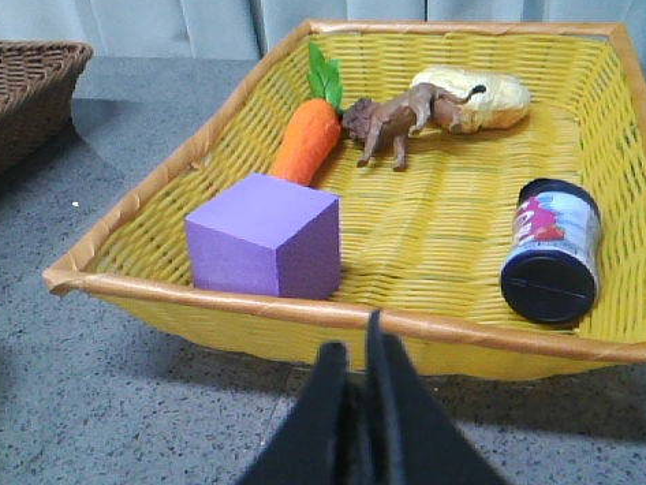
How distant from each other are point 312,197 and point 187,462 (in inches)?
5.73

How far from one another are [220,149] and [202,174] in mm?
32

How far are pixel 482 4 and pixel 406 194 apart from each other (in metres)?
0.318

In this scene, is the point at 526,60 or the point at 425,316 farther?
the point at 526,60

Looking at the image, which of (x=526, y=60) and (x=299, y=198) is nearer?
(x=299, y=198)

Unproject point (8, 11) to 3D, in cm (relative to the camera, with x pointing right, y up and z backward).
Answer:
(-38.8, 28.6, -84.1)

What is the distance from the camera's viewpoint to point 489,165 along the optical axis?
50.8 cm

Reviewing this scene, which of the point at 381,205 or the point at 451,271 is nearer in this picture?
the point at 451,271

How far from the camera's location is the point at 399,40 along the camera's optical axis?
22.99 inches

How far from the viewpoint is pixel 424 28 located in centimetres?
58.0

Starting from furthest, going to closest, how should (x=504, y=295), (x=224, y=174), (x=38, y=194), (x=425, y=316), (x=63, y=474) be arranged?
(x=38, y=194), (x=224, y=174), (x=504, y=295), (x=63, y=474), (x=425, y=316)

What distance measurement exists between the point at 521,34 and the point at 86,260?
40.5cm

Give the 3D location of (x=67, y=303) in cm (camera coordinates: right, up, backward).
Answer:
(-15.5, -3.7, -42.2)

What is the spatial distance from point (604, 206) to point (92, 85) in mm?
568

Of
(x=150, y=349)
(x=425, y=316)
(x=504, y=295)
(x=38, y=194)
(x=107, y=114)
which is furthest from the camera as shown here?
(x=107, y=114)

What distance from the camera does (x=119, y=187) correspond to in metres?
0.543

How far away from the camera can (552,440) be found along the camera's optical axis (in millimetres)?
307

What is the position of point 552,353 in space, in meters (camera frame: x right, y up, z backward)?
(0.092, -0.044, -0.271)

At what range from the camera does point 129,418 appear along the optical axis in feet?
1.116

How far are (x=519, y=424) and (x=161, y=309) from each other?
0.175 metres

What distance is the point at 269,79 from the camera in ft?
1.763

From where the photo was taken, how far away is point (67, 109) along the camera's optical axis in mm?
638

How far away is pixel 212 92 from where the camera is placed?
0.706 meters
